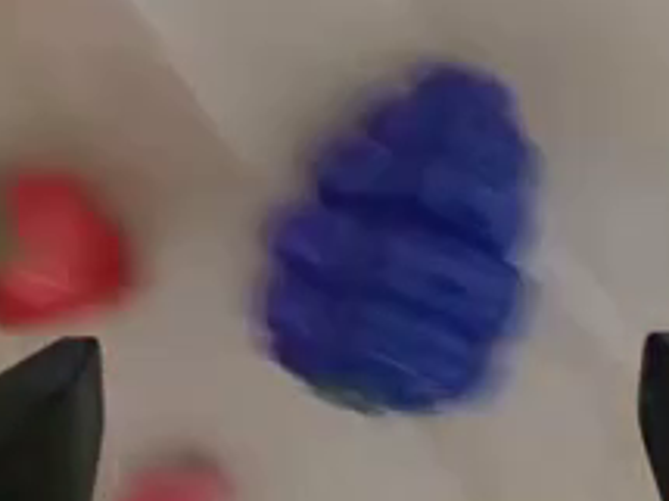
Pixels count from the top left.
- depth at the small strawberry at (35, 247): 0.193 m
- 3D distance between the small strawberry at (35, 247) and the purple fruit at (399, 241): 0.073 m
- more remote of the spot at pixel (458, 437) and the purple fruit at (399, 241): the spot at pixel (458, 437)
- deeper of the spot at pixel (384, 241) and the spot at pixel (94, 122): the spot at pixel (94, 122)
- the spot at pixel (17, 399) depth (from camera): 0.085 m
- depth of the spot at pixel (328, 384): 0.179 m
